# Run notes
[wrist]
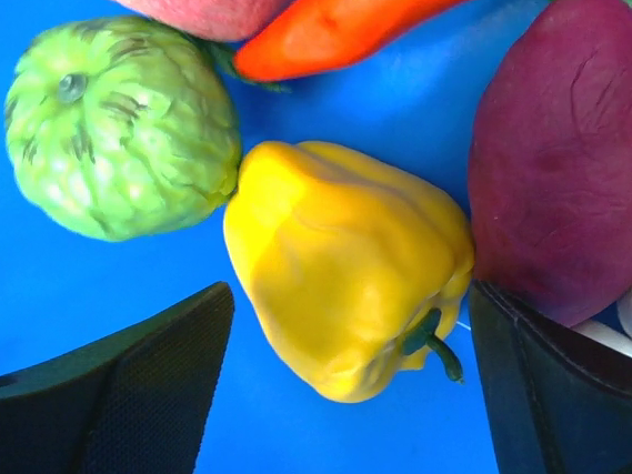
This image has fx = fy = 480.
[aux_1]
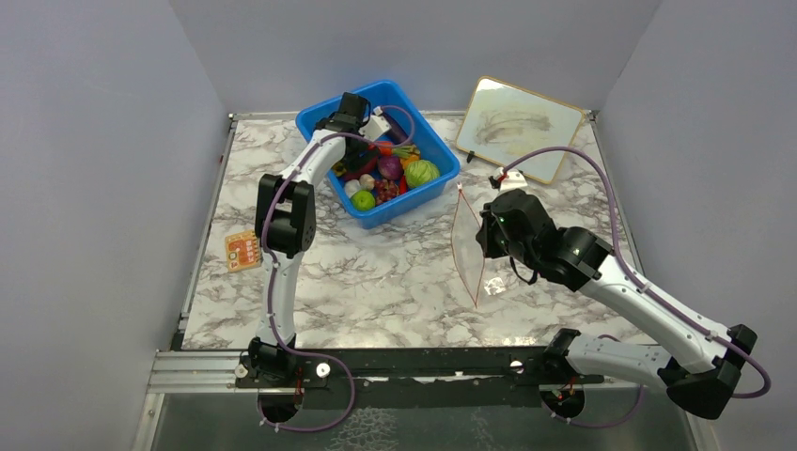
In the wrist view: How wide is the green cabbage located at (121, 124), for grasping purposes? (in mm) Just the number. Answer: 60
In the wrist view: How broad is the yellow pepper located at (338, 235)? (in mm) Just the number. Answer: 71
